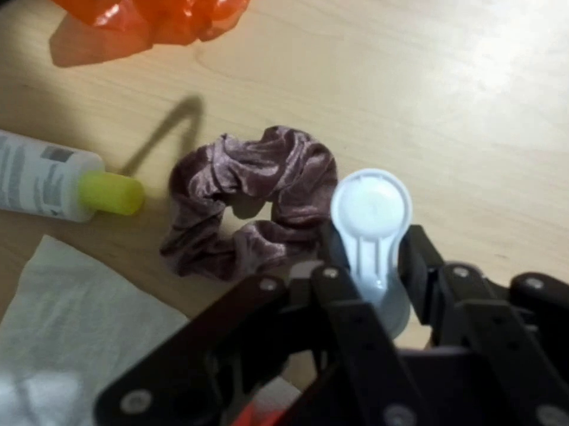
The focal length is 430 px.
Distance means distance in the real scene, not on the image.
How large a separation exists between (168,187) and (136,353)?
10.0 cm

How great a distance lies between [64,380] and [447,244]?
0.798 ft

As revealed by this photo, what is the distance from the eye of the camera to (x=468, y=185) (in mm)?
239

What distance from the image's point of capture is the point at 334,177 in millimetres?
237

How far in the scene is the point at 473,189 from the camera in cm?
23.8

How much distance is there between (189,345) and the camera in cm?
9.6

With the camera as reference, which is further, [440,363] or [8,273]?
[8,273]

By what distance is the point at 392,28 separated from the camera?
24.3cm

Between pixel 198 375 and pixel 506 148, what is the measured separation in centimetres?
21.4

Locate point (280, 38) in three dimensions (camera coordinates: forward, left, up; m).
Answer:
(0.252, 0.002, 0.101)

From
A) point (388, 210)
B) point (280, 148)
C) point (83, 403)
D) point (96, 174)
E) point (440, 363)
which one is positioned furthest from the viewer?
point (83, 403)

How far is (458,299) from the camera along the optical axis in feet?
0.375

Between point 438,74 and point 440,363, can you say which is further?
point 438,74

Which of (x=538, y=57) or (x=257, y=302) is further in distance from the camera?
(x=538, y=57)

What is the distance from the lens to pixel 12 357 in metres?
0.272

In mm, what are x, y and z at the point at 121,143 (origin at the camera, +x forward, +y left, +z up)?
(265, 98, 42)

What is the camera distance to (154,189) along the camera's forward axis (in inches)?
10.33

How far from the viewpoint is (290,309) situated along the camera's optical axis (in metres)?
0.119

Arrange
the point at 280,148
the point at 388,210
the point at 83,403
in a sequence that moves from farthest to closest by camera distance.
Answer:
the point at 83,403, the point at 280,148, the point at 388,210

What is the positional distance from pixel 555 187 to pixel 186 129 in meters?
0.209

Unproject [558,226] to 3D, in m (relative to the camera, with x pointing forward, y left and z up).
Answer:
(0.233, -0.148, -0.008)

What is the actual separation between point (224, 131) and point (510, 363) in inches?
8.09

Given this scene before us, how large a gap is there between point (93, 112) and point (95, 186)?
0.055 m
